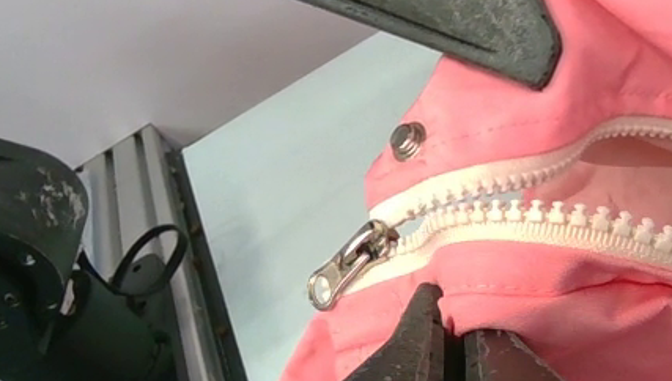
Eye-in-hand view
The vector from the metal slider @ (353, 265) to the snap button @ (409, 134) has a length of 3.3 cm.
As the crow flies, pixel (529, 59) to pixel (90, 235) is 46.4 cm.
From where the picture was taken, the snap button @ (409, 134) is about 16.1 cm away.
Relative to the camera, pixel (529, 139) sits at a depth of 14.9 cm.
Measured from the camera, pixel (90, 235) sits behind pixel (529, 59) by 39.9 cm.
